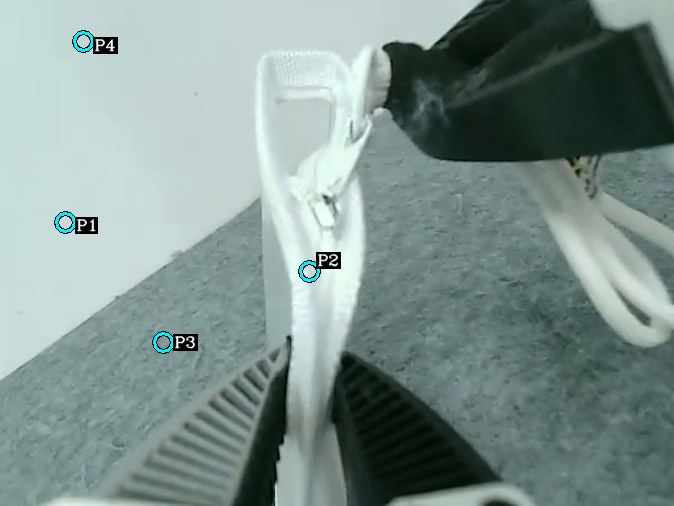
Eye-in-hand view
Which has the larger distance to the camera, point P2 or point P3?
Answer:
point P3
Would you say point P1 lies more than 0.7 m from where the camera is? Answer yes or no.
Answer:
No.
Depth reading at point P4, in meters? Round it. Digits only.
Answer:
0.40
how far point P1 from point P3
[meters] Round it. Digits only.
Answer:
0.16
